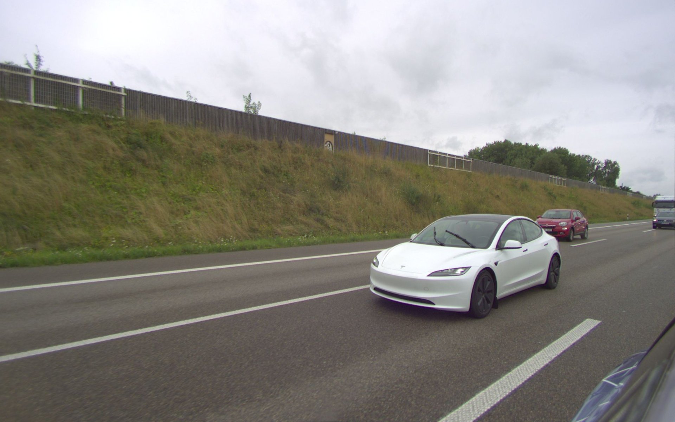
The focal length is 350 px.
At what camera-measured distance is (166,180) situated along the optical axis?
17.5 m

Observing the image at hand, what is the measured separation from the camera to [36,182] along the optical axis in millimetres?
13651

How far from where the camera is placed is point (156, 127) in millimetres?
20370

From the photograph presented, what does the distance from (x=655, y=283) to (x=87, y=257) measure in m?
14.0

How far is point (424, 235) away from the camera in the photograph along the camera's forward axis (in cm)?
668

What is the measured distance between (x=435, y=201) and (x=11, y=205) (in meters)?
26.9

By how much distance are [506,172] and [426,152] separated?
21.8 meters

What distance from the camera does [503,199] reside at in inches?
1634

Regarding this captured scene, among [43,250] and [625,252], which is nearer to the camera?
[43,250]

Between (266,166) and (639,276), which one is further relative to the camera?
(266,166)

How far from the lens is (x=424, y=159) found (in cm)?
4130

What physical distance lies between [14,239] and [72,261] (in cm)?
340

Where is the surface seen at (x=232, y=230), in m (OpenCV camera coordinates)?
(-4.57, 1.05, 15.91)

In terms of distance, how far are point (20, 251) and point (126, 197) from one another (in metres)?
6.15

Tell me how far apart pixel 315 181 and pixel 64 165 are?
46.0 feet

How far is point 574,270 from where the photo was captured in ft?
27.8

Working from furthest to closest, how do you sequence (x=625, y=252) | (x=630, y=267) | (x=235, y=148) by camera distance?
(x=235, y=148) > (x=625, y=252) > (x=630, y=267)

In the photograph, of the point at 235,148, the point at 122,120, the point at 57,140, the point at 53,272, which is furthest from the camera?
the point at 235,148

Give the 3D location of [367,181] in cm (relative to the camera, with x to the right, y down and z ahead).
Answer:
(278, -192, 2802)

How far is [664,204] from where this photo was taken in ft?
176

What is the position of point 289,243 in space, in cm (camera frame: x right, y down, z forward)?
(-182, 147, 1459)

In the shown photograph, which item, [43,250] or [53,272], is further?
[43,250]

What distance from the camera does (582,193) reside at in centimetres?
7082
